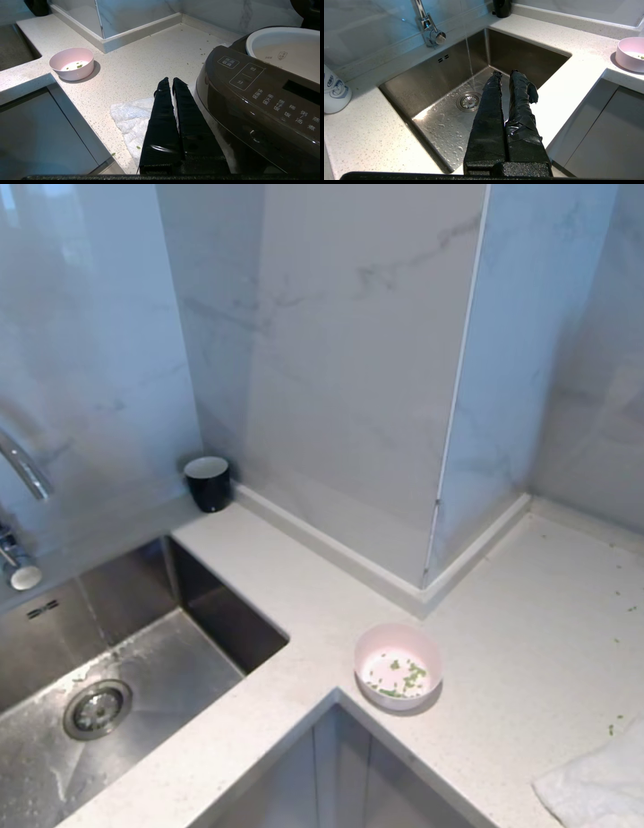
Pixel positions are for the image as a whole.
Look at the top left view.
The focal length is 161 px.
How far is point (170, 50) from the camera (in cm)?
57.6
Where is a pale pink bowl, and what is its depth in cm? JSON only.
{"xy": [71, 62], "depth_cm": 49.7}
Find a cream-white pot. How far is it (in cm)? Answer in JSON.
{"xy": [282, 42], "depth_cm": 34.2}
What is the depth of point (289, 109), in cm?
14.3
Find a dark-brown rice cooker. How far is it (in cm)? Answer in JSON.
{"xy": [262, 99], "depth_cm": 15.2}
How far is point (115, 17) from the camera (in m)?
0.519
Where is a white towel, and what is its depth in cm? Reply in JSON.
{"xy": [129, 117], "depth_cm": 35.1}
